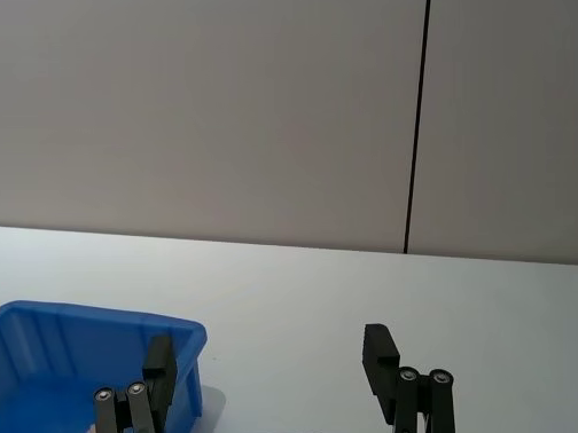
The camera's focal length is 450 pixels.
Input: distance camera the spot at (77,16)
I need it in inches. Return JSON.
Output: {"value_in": 19.5}
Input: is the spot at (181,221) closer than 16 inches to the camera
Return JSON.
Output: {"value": false}
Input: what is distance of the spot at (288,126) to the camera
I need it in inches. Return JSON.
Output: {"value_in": 20.3}
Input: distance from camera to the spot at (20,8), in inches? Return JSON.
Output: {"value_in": 19.7}
